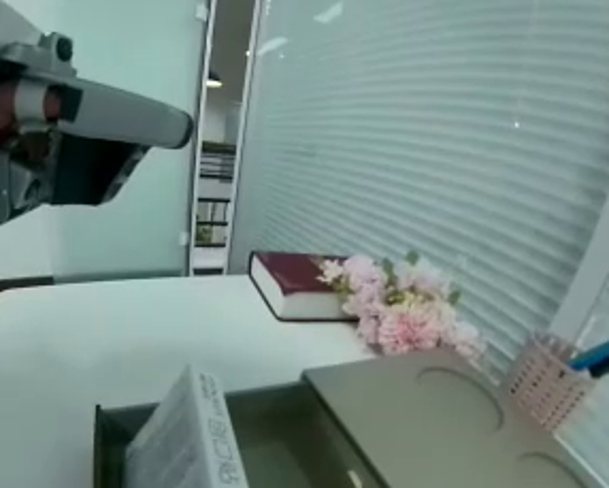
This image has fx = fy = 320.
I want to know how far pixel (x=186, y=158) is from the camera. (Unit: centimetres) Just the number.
190.3
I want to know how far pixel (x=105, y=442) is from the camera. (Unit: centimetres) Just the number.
14.0
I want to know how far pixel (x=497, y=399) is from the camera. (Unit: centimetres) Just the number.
25.4
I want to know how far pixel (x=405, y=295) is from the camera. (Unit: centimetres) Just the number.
35.4
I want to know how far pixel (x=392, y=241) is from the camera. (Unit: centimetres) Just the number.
59.2
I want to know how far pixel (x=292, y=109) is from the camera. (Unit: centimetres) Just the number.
90.5
